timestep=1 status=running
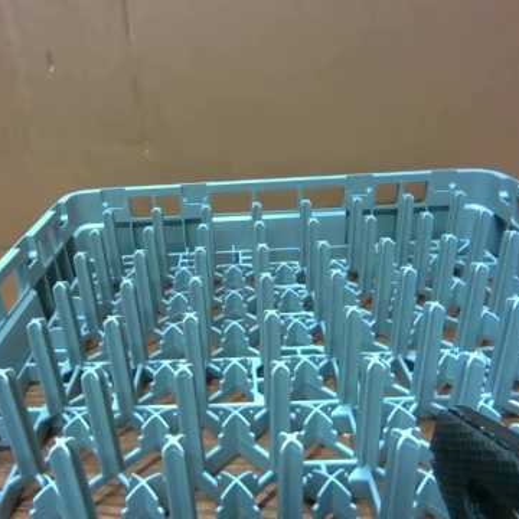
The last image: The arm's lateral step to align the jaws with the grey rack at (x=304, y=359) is 2.7 in right.
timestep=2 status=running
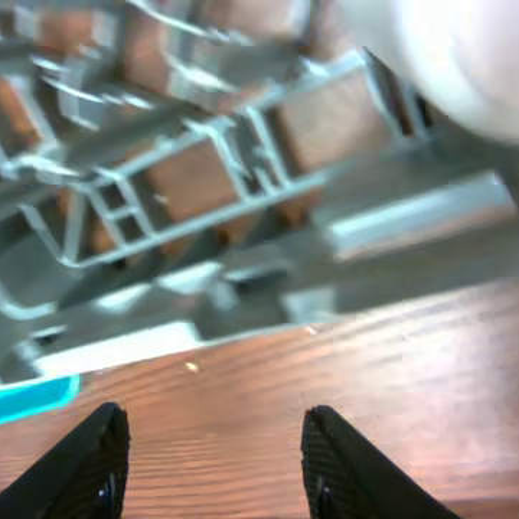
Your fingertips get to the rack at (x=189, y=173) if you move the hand 0.5 in left, 0.7 in up and 5.5 in forward.
